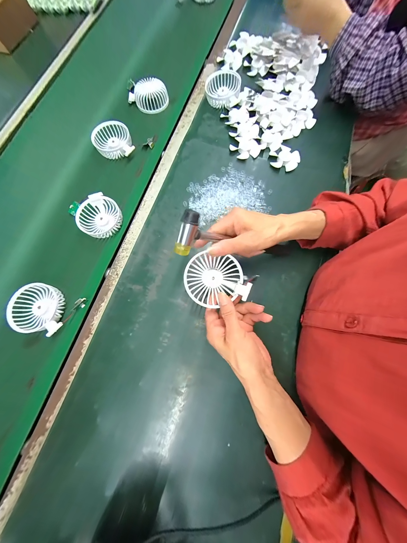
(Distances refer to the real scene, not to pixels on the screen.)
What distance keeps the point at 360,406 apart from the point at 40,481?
1.548 feet

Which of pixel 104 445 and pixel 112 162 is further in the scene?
pixel 112 162

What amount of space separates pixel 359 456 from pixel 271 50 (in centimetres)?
84.8

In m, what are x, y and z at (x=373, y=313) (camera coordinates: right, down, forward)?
(0.209, 0.052, 0.221)

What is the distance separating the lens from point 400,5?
0.37 meters

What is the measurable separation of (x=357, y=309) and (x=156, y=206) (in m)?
0.40

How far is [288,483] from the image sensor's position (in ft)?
0.72

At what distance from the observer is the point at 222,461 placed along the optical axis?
297 millimetres

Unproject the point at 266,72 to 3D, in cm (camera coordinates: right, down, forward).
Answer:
(17.5, -54.9, 49.6)

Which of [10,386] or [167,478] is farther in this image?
[10,386]

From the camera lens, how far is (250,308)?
279 mm

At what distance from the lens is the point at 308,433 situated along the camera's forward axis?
9.16 inches

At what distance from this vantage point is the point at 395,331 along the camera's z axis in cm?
19.1

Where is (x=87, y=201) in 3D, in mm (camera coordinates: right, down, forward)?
(-250, -151, 388)

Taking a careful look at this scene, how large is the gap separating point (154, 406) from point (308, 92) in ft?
2.62

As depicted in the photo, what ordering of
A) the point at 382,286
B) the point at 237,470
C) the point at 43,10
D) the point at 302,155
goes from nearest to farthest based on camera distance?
the point at 382,286 → the point at 237,470 → the point at 302,155 → the point at 43,10

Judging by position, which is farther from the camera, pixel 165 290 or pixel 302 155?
pixel 302 155

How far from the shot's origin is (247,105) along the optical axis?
0.46 metres

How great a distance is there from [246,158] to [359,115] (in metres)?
0.35

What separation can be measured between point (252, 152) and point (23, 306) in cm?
58.7

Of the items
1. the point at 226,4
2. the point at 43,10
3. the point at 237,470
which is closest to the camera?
the point at 237,470

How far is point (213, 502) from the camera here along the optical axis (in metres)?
0.28

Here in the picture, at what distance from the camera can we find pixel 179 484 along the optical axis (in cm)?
30.4
